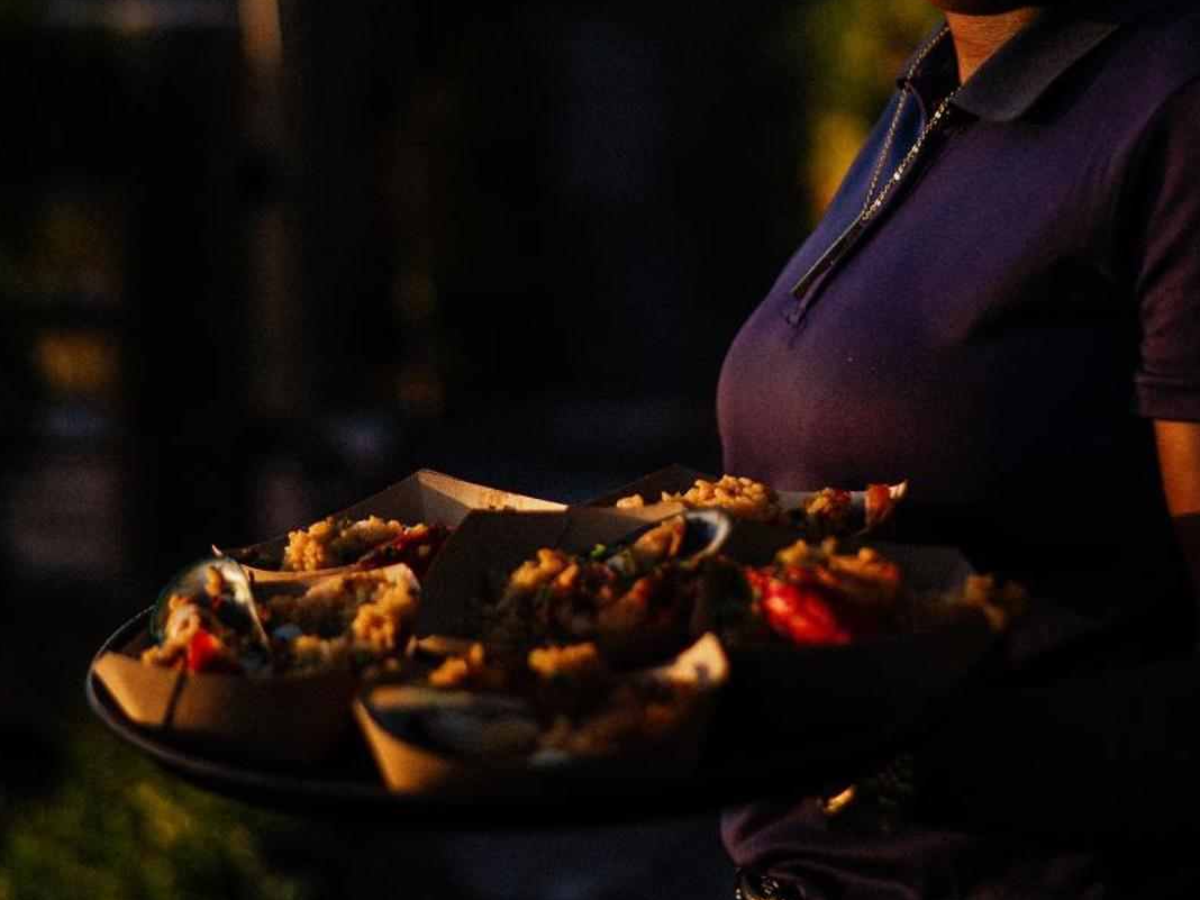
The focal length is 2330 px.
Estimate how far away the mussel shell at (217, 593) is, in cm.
164.6
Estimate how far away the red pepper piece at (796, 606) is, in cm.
145.2
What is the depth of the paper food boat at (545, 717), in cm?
138.4
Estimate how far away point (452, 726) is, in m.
1.408
